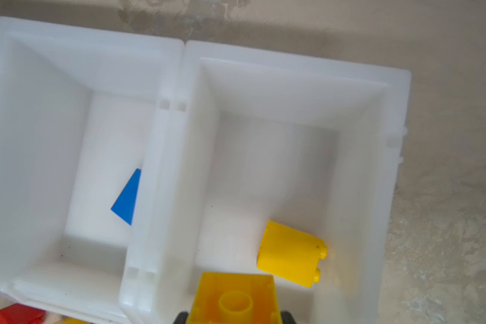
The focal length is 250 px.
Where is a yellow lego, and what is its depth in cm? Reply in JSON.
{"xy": [234, 322], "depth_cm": 8.1}
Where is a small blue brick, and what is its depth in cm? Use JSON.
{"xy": [123, 208], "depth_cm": 20.4}
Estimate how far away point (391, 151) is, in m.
0.125
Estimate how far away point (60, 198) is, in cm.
21.3
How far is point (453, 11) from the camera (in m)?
0.202
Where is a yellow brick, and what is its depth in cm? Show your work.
Pixel: (291, 251)
Edges: (261, 244), (318, 264)
Size in the image = sqrt((318 - 261)^2 + (264 - 244)^2) = 60 px
Real size: about 4.0 cm
Distance = focal length * real size / size in the image = 250 * 4.0 / 60 = 16.7 cm
